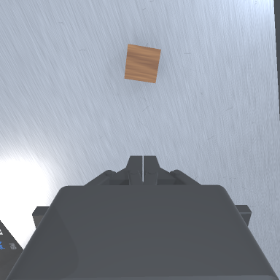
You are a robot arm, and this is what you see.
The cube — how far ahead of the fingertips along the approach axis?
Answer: About 2.9 centimetres.
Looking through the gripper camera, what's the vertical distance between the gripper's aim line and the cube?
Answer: Up by 7.1 centimetres.
